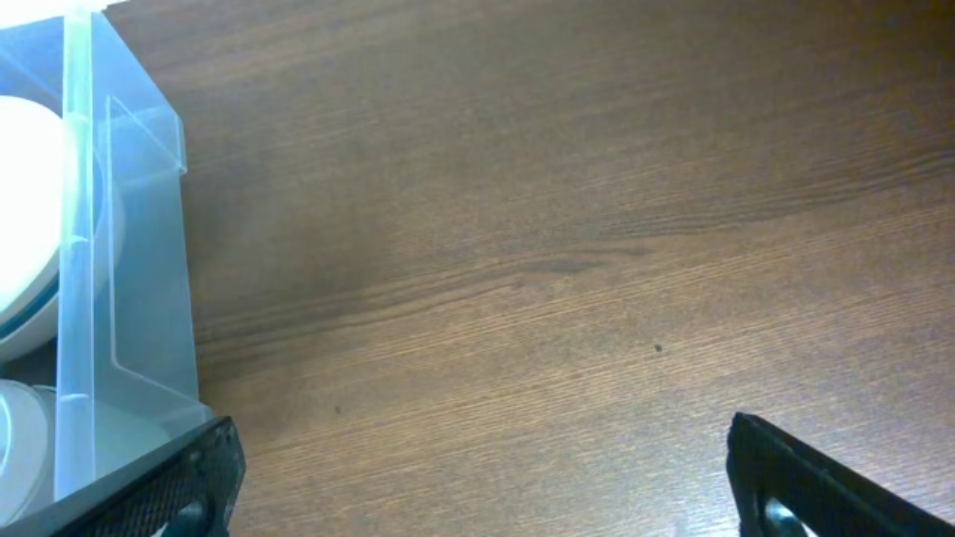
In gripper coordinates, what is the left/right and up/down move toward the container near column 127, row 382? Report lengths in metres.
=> 0.184m left, then 0.090m down.
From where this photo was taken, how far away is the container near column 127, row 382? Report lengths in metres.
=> 0.254m.
